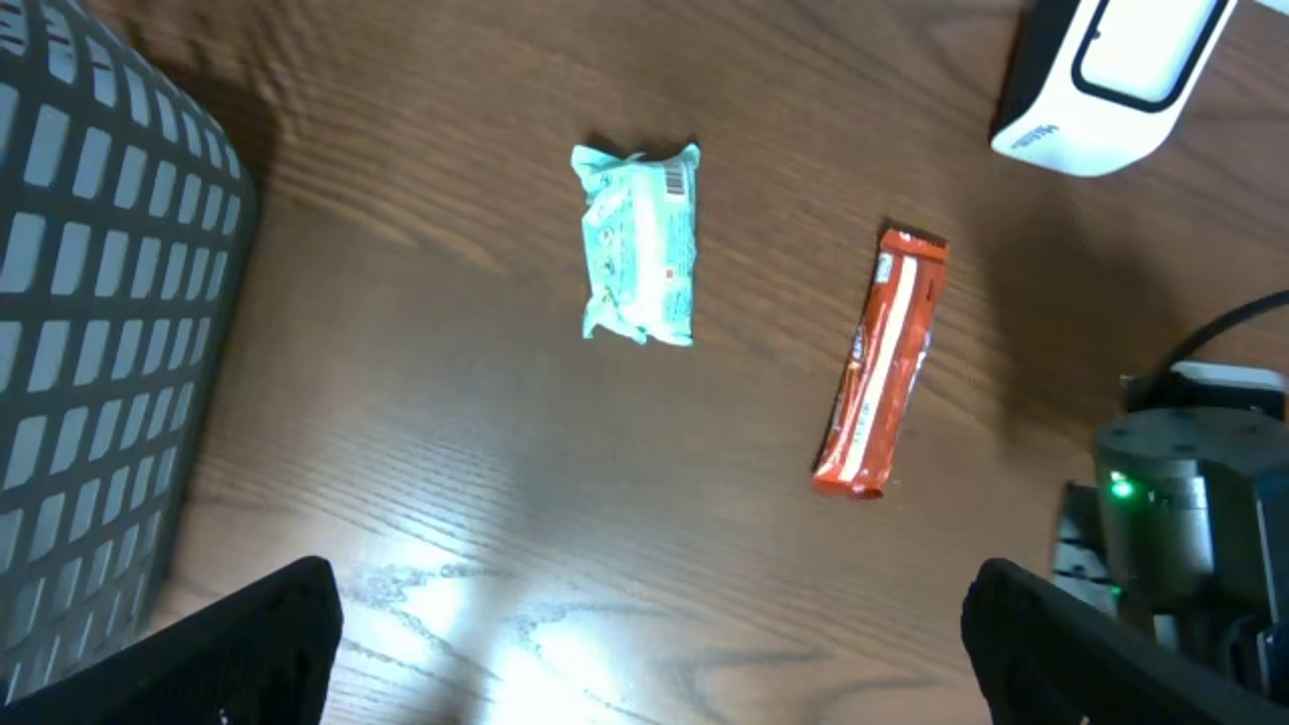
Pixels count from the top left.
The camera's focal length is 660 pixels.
Q1. Does the white barcode scanner seen at 1112,53 sit sideways between the teal snack packet seen at 641,192 and the image's left edge?
Options: yes | no
A1. no

Q2. Treated as a south-up map, would the teal snack packet seen at 641,192 lie to the north of the white barcode scanner seen at 1112,53?
Options: yes | no
A2. yes

Q3. Suppose the teal snack packet seen at 641,192 stays put and the orange packet seen at 893,339 gets nudged away from it. Seen from the camera, does the orange packet seen at 893,339 slide right or left?
Options: right | left
A3. right

Q4. Is it wrong to say the orange packet seen at 893,339 isn't to the right of the white barcode scanner seen at 1112,53?
Options: yes | no
A4. no

